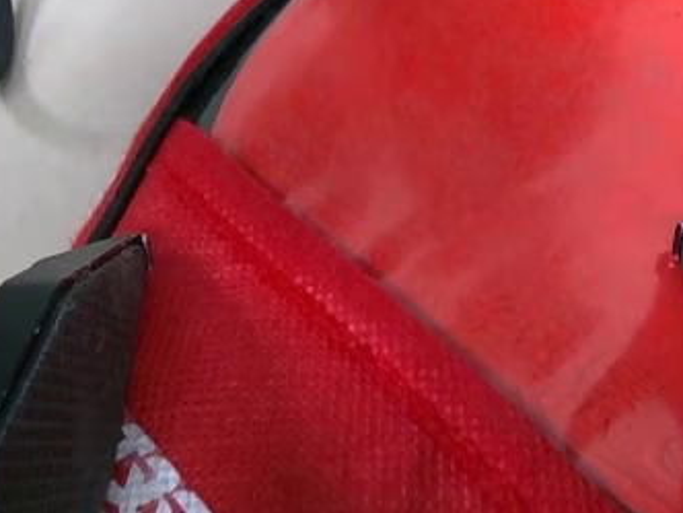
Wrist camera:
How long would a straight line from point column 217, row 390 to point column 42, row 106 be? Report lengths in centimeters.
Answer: 7.5 centimeters
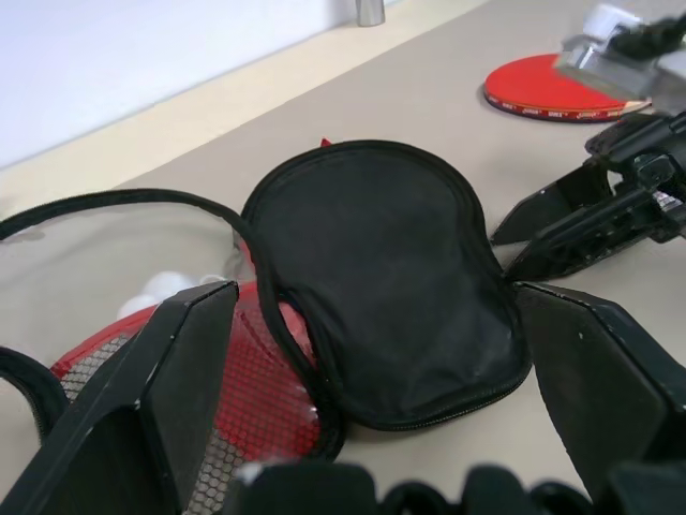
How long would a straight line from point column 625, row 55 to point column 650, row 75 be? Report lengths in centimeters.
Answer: 1.5 centimeters
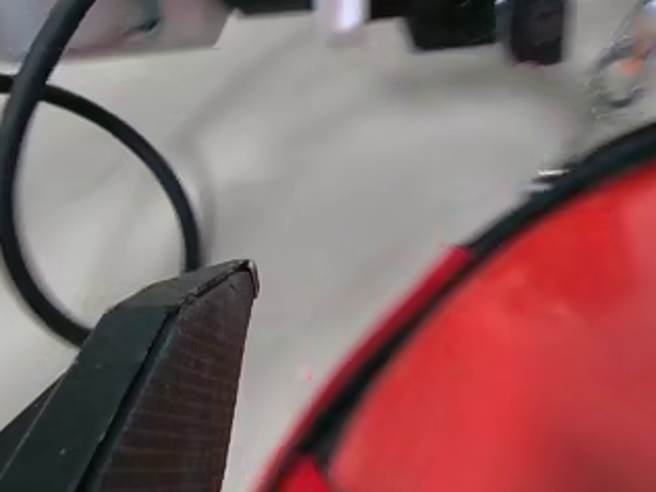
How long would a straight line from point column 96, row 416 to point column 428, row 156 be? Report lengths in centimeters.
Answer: 16.9 centimeters
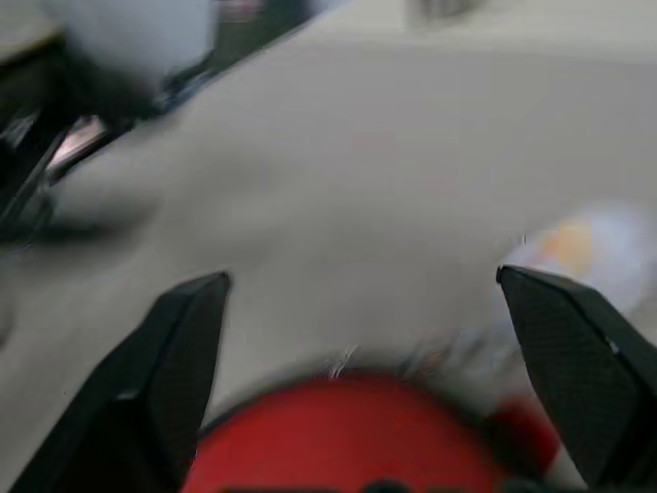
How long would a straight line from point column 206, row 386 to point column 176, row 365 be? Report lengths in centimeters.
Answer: 1.7 centimeters
